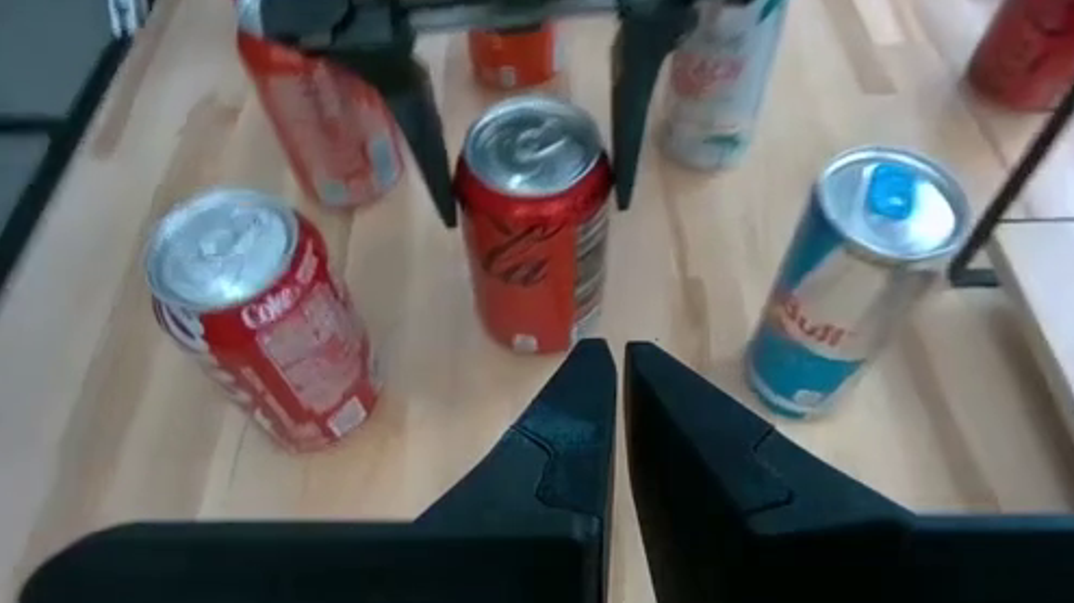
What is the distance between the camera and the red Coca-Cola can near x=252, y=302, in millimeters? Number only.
240

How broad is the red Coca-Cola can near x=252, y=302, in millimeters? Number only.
58

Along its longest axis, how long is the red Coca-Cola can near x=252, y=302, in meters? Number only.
0.12

